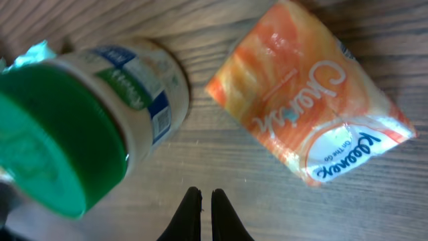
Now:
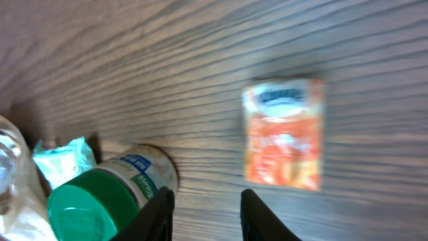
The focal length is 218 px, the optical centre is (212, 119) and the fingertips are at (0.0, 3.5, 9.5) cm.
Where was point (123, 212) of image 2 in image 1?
[77, 127]
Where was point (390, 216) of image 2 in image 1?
out of view
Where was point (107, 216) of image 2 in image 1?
[41, 132]
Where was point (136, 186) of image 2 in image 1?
[108, 87]
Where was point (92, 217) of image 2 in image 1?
[31, 139]
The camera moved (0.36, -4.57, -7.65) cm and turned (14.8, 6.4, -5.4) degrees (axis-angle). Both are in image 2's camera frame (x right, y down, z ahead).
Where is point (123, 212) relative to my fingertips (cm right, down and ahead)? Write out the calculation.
In image 1: (77, 127)
Lens distortion: small
Without the rotation = (77, 127) rotated by (-14.8, -6.4, 5.4) degrees = (31, 172)
Parallax in x = 31 - 123 = -92 px
Pixels from centre = 31 - 212 = -181 px
Depth = (focal length * move right - pixels from centre * move ahead) / parallax = (218 * 0.36 - (-181) * (-7.65)) / (-92) = (78.48 - 1384.65) / (-92) = -1306.17 / (-92) = 14.2 cm
Right of the camera = (x - centre x) * depth / focal length = (123 - 212) * 14.2 / 218 = -5.8 cm
Down from the camera = (y - centre y) * depth / focal length = (212 - 119) * 14.2 / 218 = 6.1 cm
From the fingertips = (right, down, depth) - fingertips = (-5.8, 6.1, 14.2) - (0.0, 3.5, 9.5) = (-5.8, 2.6, 4.7) cm
Would the fingertips close on that exact spot? no
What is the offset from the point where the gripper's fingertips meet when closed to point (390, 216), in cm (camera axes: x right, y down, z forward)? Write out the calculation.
In image 1: out of view, so can't triangulate
Depth ≈ 16.0 cm
Right of the camera ≈ 13.3 cm
Down from the camera ≈ 7.2 cm
From the fingertips = (right, down, depth) - fingertips = (13.3, 7.2, 16.0) - (0.0, 3.5, 9.5) = (13.3, 3.7, 6.5) cm
Would the fingertips close on that exact spot? no
